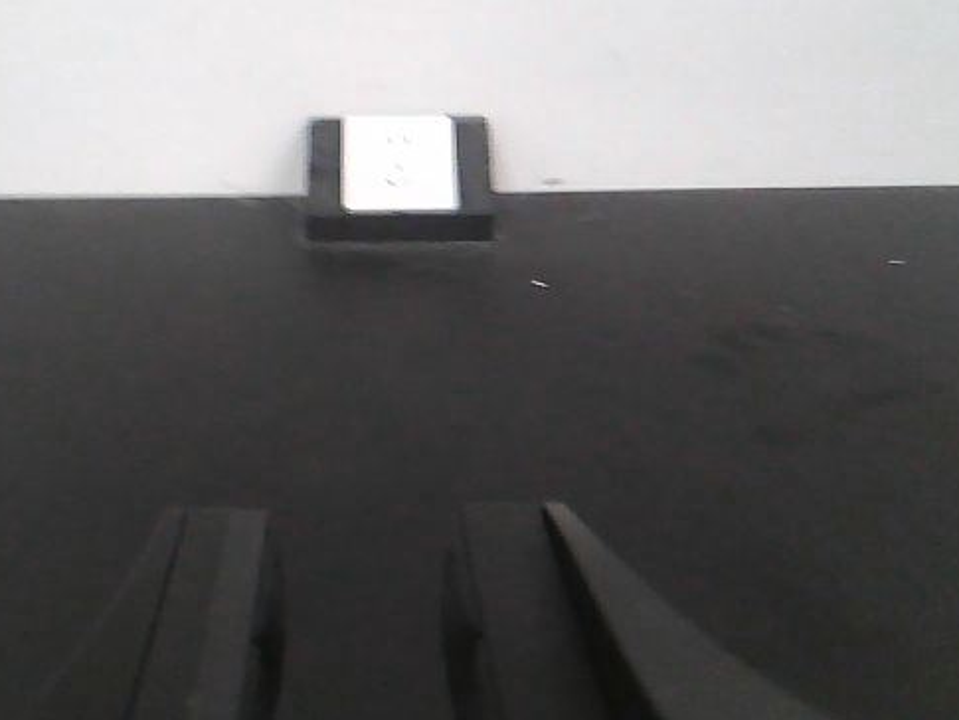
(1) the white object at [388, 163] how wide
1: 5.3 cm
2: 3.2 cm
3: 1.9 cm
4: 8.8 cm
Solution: 4: 8.8 cm
